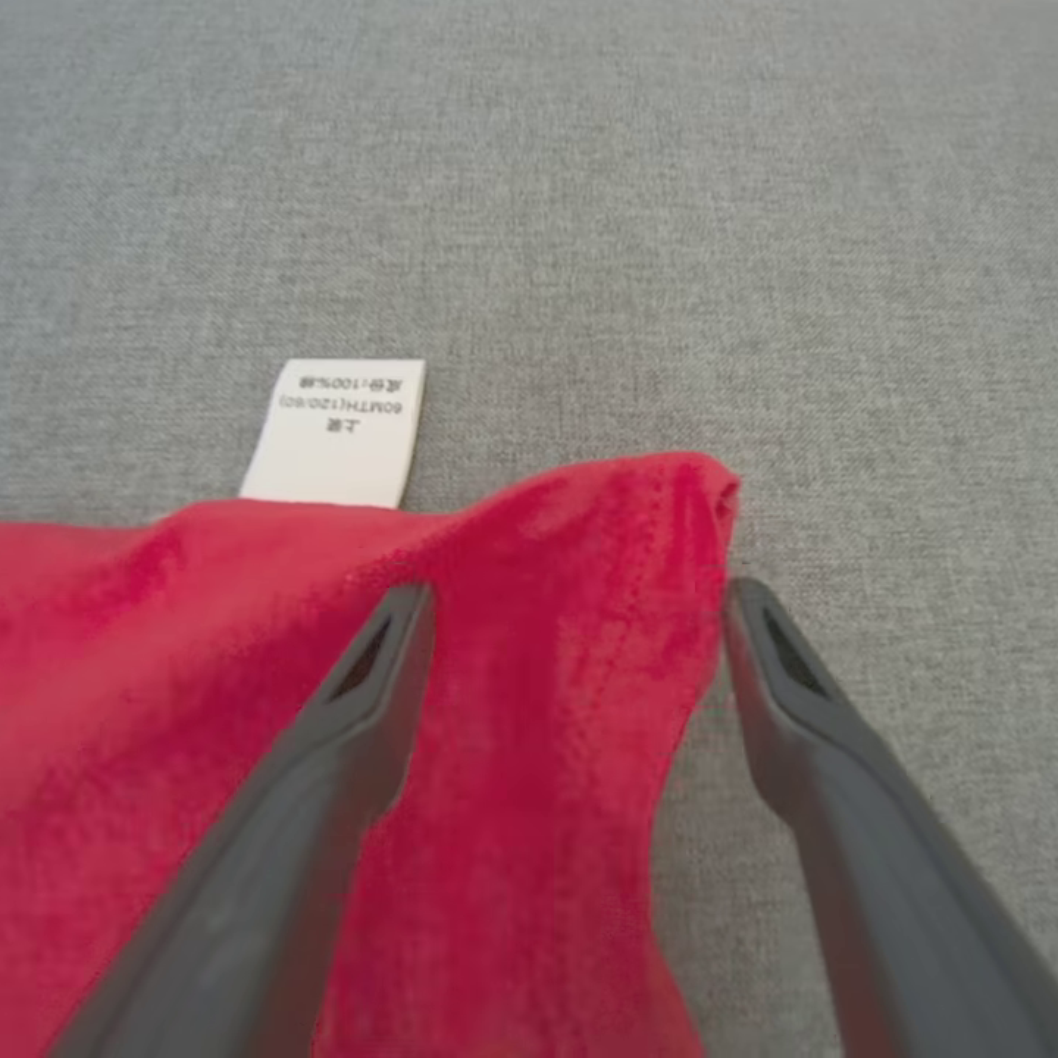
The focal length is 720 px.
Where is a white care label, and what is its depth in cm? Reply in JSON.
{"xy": [337, 443], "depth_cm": 13.0}
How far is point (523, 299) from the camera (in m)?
0.144
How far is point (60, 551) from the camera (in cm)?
11.7
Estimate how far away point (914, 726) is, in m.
0.121
